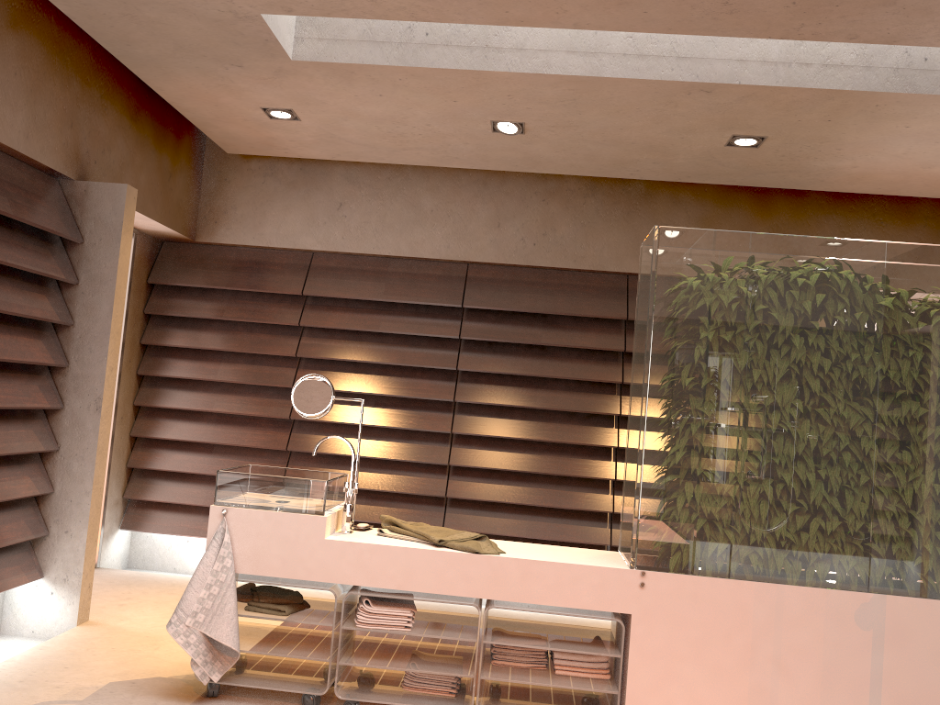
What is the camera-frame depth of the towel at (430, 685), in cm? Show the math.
Edges: (401, 680), (459, 687)
True span parallel to the image plane ≈ 21.8 cm
Span in the image = √((459 − 401)² + (687 − 680)²) = 58 px
Focal length ≈ 810 px
Depth = focal length × true span / span in the image = 810 × 21.8 / 58 = 304.4 cm
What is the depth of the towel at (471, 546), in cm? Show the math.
Edges: (377, 530), (498, 546)
True span parallel to the image plane ≈ 45.9 cm
Span in the image = √((498 − 377)² + (546 − 530)²) = 122 px
Depth = focal length × true span / span in the image = 810 × 45.9 / 122 = 304.7 cm
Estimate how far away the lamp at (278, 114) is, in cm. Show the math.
Edges: (261, 108), (299, 119)
True span parallel to the image plane ≈ 19.8 cm
Span in the image = √((299 − 261)² + (119 − 108)²) = 40 px
Depth = focal length × true span / span in the image = 810 × 19.8 / 40 = 400.9 cm
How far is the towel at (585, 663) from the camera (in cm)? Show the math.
Edges: (553, 662), (609, 668)
True span parallel to the image plane ≈ 20.9 cm
Span in the image = √((609 − 553)² + (668 − 662)²) = 56 px
Depth = focal length × true span / span in the image = 810 × 20.9 / 56 = 302.3 cm
